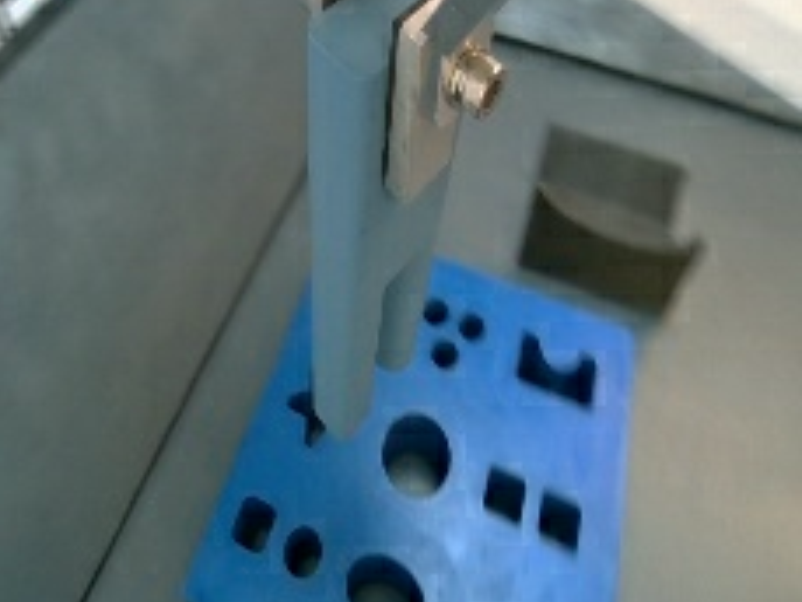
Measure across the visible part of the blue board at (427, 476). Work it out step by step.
Physical size ≈ 23.9 cm
Endpoints: (235, 462), (622, 492)
Size in pixels = √((622 − 235)² + (492 − 462)²) = 388 px
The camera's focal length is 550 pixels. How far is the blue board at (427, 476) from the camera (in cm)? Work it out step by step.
Distance from the camera = focal length × physical size / size in pixels = 550 × 23.9 / 388 = 33.9 cm
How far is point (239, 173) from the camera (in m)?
0.48
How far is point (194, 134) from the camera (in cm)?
45.5
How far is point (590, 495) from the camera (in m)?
0.33
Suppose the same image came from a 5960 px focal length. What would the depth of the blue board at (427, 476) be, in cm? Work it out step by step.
Distance from the camera = focal length × physical size / size in pixels = 5960 × 23.9 / 388 = 367.1 cm
